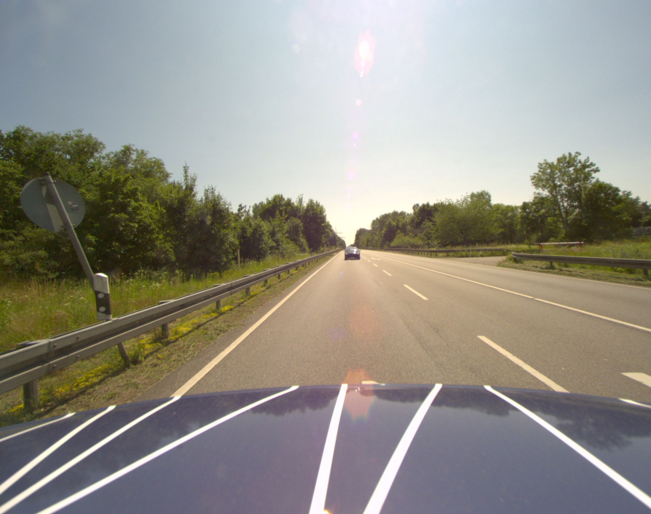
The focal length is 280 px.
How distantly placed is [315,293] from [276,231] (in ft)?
62.2

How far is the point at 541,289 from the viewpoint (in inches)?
355

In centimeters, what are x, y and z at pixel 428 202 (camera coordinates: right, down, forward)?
(2762, -1451, 7180)

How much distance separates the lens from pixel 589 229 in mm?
30620

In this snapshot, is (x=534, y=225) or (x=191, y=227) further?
(x=534, y=225)

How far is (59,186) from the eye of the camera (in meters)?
22.4

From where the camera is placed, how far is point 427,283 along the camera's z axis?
11.3m

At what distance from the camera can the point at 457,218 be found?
120 ft

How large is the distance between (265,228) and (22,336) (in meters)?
19.7

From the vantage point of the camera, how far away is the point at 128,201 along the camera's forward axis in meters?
17.3

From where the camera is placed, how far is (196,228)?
52.8 feet

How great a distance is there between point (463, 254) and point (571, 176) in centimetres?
2189

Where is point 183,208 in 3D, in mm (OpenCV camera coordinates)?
(-7916, -2775, 16207)

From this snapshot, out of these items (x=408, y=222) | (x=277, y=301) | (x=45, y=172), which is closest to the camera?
(x=277, y=301)

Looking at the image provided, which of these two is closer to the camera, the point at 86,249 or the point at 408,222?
the point at 86,249

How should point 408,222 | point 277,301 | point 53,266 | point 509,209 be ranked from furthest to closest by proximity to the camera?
point 408,222, point 509,209, point 53,266, point 277,301

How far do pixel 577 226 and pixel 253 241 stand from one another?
121 feet

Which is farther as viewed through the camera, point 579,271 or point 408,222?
point 408,222

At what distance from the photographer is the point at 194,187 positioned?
55.6 ft

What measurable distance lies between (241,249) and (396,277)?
498 inches

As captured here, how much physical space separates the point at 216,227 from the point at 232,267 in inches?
105

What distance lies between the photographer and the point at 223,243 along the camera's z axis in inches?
675

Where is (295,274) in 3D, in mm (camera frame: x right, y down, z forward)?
(-1568, 965, 15474)
